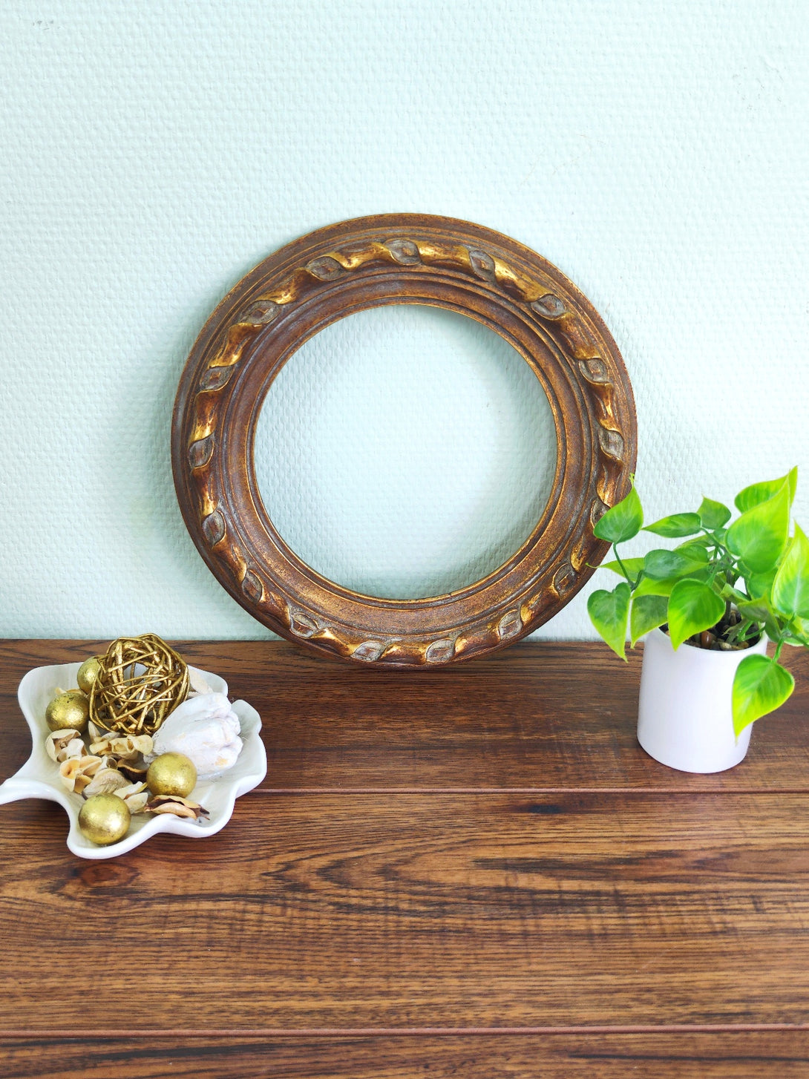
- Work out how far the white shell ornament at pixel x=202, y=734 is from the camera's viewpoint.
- 730 mm.
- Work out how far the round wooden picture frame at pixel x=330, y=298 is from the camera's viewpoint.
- 789 mm.
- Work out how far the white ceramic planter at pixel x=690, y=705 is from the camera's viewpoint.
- 751 mm.
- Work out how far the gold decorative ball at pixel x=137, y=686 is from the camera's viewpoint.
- 752 mm.
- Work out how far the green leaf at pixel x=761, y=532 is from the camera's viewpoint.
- 680 mm.
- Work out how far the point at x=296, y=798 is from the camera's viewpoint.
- 738 mm.
